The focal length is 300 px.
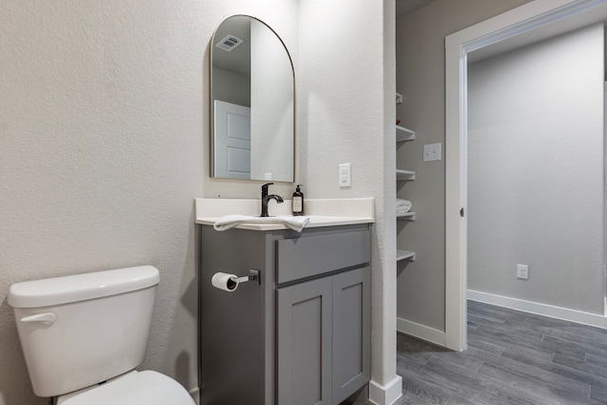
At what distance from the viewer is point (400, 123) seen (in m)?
2.31

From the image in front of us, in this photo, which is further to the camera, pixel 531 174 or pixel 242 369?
pixel 531 174

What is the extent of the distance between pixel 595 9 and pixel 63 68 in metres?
3.28

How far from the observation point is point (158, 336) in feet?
4.17

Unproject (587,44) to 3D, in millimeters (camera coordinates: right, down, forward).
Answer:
(2274, -1266, 2364)

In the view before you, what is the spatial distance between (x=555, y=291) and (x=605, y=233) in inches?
23.4

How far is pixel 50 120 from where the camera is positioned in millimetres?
1026

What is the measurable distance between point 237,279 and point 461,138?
1714 millimetres

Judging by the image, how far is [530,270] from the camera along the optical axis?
2.64 meters

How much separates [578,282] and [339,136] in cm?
242

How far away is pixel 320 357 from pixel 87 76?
1.39 m

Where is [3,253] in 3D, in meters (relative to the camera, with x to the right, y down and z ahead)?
(-0.97, 0.17, 0.95)

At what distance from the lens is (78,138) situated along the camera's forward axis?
1.08m

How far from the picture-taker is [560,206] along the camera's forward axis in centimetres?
248

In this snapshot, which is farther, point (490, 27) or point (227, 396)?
point (490, 27)

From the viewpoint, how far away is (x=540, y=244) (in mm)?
2584

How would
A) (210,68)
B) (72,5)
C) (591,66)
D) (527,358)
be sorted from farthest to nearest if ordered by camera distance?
(591,66) → (527,358) → (210,68) → (72,5)

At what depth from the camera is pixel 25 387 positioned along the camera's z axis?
99 centimetres

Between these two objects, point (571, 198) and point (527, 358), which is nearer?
point (527, 358)

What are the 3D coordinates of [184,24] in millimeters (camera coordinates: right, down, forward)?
(-546, -814, 1351)

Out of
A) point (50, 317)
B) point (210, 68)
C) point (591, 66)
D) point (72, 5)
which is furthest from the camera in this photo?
point (591, 66)

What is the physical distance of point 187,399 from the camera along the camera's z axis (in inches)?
34.5

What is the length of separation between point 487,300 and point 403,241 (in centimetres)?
134
